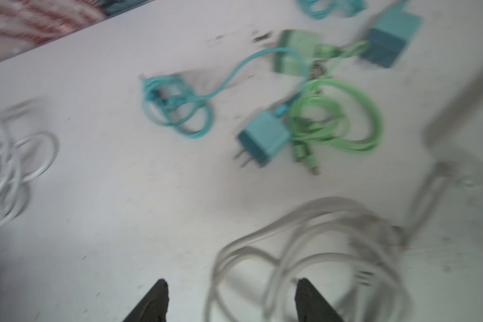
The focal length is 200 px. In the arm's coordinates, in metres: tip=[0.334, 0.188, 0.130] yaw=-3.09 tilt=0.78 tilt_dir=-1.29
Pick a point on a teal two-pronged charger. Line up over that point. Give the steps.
Teal two-pronged charger: pixel (264, 142)
Where the gripper would land: (255, 260)
Offset right in the image ≈ 0.015 m
Offset up in the image ≈ 0.109 m
Image right, in the arm's axes = (cos(yaw), sin(yaw)) = (cos(-3.09), sin(-3.09)) = (-0.999, -0.052)
Image up, in the arm's axes = (-sin(yaw), cos(yaw)) = (0.052, -0.999)
Move = offset right · image right + offset up · image up = 0.015 · (-0.999, -0.052) + 0.109 · (0.052, -0.999) = (-0.009, -0.110) m
Goal = tip + move = (0.334, 0.188) + (-0.009, -0.110) = (0.325, 0.078) m
Distance to move = √((-0.009)² + (-0.110)²) = 0.110 m
Already lined up (within 0.02 m)? 0.110 ≥ 0.02, so no
